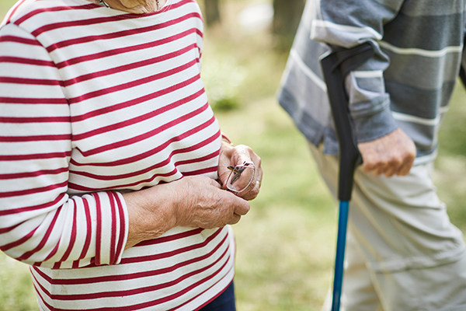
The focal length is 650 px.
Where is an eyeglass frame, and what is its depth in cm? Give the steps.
Location: (238, 173)
Endpoints: (227, 189), (252, 162)
Span in the image = √((252 − 227)² + (189 − 162)²) = 37 px
Physical span ≈ 5.3 cm
Distance from the camera = focal length × physical span ÷ span in the image = 650 × 5.3 ÷ 37 = 93.1 cm
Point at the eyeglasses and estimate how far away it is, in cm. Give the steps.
Location: (241, 176)
Endpoints: (229, 189), (252, 163)
Span in the image = √((252 − 229)² + (189 − 163)²) = 35 px
Physical span ≈ 5.0 cm
Distance from the camera = focal length × physical span ÷ span in the image = 650 × 5.0 ÷ 35 = 92.9 cm
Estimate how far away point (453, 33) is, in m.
1.156
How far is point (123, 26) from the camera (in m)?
0.852
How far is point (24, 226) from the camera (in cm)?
78.4
